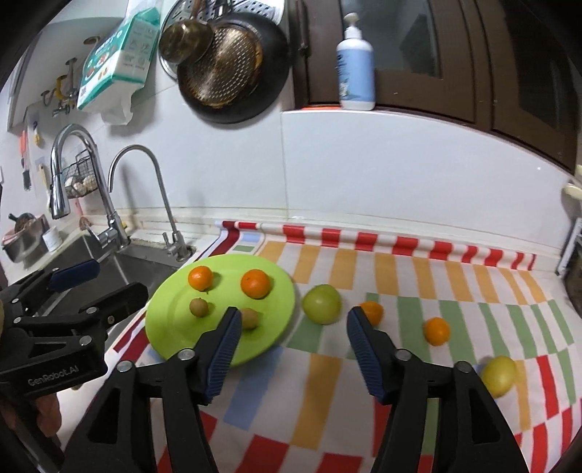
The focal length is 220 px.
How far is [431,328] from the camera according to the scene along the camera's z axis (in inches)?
8.71

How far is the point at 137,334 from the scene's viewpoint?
0.824 ft

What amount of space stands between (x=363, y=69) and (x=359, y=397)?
443 mm

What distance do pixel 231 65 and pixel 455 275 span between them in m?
0.517

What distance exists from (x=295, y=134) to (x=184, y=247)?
31.9cm

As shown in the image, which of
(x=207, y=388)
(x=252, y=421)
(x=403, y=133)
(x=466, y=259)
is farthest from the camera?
(x=466, y=259)

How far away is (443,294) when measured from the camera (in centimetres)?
29.0

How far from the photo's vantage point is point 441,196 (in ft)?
1.067

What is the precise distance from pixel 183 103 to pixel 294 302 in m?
0.442

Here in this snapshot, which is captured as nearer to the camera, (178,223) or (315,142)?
(315,142)

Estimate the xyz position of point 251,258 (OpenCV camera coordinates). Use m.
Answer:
(-0.071, 0.014, 0.372)

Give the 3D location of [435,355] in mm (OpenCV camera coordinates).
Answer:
(172, 127, 210)

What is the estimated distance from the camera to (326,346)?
24.5 centimetres

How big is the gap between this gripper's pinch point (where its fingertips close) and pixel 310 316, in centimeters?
13.9

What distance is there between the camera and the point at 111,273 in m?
0.420

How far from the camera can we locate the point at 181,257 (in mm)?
442

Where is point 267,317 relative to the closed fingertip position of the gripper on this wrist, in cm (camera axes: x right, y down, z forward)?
(-3.5, 4.9, 14.4)

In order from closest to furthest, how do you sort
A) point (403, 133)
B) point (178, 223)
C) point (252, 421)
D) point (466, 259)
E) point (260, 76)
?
point (252, 421)
point (260, 76)
point (403, 133)
point (466, 259)
point (178, 223)

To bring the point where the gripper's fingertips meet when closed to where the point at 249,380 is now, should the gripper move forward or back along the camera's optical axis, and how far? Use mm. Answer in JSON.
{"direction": "forward", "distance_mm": 81}

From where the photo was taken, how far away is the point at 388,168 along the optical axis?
332 millimetres

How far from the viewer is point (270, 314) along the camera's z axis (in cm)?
27.7

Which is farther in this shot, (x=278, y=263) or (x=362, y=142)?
(x=278, y=263)

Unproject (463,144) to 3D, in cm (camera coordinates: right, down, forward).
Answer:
(28.1, -17.6, 26.2)

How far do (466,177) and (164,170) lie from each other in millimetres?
642

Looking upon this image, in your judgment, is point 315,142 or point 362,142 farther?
point 315,142

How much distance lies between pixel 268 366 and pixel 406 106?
469 mm

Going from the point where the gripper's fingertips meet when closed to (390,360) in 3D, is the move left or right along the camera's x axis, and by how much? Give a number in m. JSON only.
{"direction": "right", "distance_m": 0.036}
